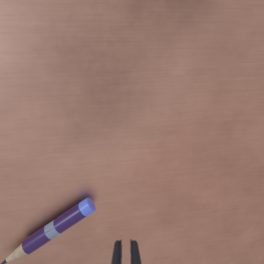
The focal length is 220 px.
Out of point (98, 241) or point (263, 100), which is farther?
point (98, 241)

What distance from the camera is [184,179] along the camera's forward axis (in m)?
0.261

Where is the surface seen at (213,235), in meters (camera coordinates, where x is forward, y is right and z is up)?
(0.304, 0.113, -0.143)

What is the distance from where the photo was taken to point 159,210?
26.9 cm

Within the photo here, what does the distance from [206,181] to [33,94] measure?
21.7cm

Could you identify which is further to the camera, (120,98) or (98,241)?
(98,241)

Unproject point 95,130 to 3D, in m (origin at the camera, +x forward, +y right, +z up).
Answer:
(0.216, -0.037, 0.002)

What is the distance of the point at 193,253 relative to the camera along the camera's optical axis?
0.310 meters

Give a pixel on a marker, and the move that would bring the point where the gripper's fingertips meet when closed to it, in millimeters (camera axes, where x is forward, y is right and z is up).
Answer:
[53,229], offset (128, -82, -52)

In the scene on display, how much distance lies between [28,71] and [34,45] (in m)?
0.023

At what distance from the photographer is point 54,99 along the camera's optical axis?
0.197 m

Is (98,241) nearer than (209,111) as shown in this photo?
No

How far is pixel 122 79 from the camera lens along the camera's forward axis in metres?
0.204

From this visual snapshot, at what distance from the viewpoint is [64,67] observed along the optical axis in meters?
0.190

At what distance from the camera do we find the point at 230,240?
0.315m

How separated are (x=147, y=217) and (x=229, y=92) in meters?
0.174

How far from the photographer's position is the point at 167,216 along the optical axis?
275mm

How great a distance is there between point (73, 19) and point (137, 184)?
0.585ft
